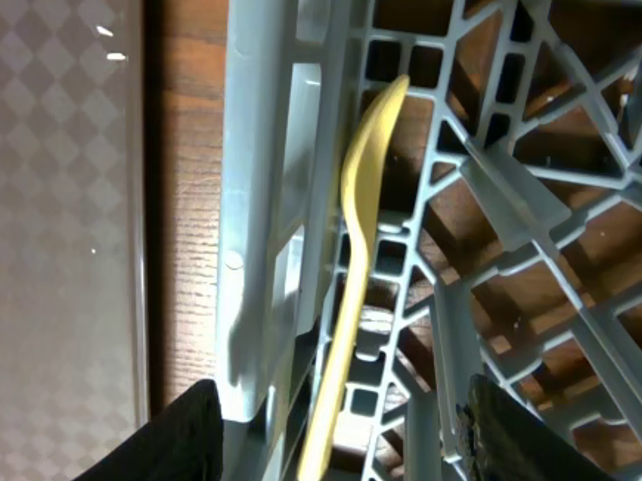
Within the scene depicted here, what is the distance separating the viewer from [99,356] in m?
0.238

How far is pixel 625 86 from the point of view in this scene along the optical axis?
0.150 m

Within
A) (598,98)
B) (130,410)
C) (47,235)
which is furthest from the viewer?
(130,410)

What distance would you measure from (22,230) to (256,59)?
0.189 meters

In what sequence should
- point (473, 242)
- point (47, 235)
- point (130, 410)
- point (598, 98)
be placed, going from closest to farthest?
point (598, 98) < point (473, 242) < point (47, 235) < point (130, 410)

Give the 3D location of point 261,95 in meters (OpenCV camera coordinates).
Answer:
(-0.010, -0.025, 0.083)

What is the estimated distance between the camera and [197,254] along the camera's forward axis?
21.1cm

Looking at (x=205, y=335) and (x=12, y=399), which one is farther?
(x=12, y=399)

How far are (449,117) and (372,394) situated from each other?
11.6cm

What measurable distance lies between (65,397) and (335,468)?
0.145 metres

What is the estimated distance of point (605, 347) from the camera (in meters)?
0.151

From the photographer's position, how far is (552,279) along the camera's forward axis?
183mm

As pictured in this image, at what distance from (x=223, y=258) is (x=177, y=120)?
116 millimetres

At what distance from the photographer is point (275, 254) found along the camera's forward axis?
0.339 ft

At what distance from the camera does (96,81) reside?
190 mm

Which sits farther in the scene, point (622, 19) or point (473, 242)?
point (473, 242)

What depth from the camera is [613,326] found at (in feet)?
0.531

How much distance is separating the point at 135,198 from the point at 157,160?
0.066 feet

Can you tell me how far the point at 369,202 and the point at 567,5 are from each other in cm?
8.8

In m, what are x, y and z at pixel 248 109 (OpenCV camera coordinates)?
(-0.013, -0.023, 0.084)

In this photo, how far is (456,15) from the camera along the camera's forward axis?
0.481ft

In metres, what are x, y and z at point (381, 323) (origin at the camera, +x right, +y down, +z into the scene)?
(0.025, 0.034, 0.197)
